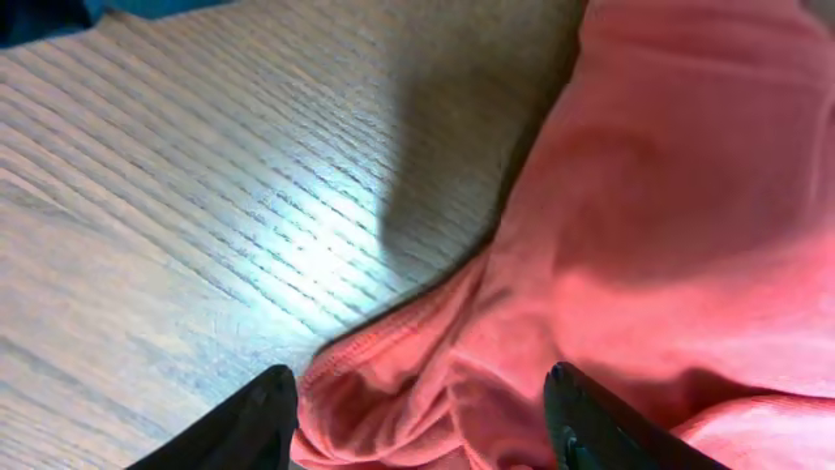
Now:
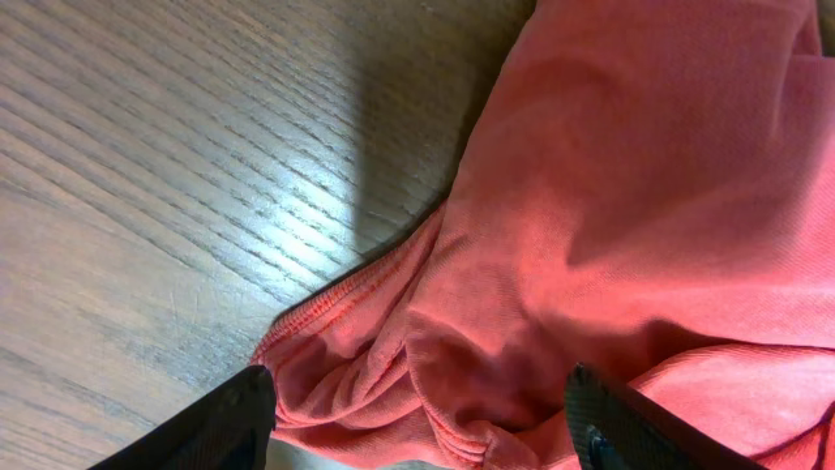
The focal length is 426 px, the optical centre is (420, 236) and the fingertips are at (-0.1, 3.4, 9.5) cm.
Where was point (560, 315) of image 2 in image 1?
[598, 361]
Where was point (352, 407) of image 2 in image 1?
[394, 446]
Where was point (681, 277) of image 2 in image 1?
[721, 329]
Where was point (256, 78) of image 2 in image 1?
[303, 125]
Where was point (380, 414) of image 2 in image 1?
[419, 453]
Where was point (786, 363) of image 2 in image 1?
[832, 416]
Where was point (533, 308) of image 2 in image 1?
[572, 355]
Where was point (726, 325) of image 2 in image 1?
[767, 376]
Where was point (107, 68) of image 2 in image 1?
[171, 115]
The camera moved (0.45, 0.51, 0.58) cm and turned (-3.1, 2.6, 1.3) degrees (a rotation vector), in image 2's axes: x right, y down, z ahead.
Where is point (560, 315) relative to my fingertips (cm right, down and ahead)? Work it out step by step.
Same point in image 1: (598, 361)
Lens distortion: small, but there's too little parallax to triangulate reliably
Depth ≈ 12.3 cm
Right of the camera = (x - centre x) * depth / focal length = (560 - 420) * 12.3 / 426 = 4.0 cm
Down from the camera = (y - centre y) * depth / focal length = (315 - 236) * 12.3 / 426 = 2.3 cm
Offset = (right, down, depth) - fingertips = (4.0, 2.3, 12.3) - (-0.1, 3.4, 9.5) = (4.1, -1.1, 2.8) cm
Between the fingers? no
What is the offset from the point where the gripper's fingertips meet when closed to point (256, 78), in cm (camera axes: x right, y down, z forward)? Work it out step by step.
Same point in image 1: (303, 125)
Lens distortion: small
Without the rotation = (303, 125) rotated by (3.1, -2.6, -1.3) degrees = (277, 101)
Shift in y = 101 - 78 = 23 px
Pixels from centre = 101 - 236 = -135 px
Depth = (focal length * move down - pixels from centre * move ahead) / shift = (426 * 0.51 - (-135) * 0.58) / 23 = (217.26 - (-78.3)) / 23 = 295.56 / 23 = 12.9 cm
Right of the camera = (x - centre x) * depth / focal length = (256 - 420) * 12.9 / 426 = -5.0 cm
Down from the camera = (y - centre y) * depth / focal length = (78 - 236) * 12.9 / 426 = -4.8 cm
Offset = (right, down, depth) - fingertips = (-5.0, -4.8, 12.9) - (-0.1, 3.4, 9.5) = (-4.9, -8.2, 3.4) cm
Between the fingers? no
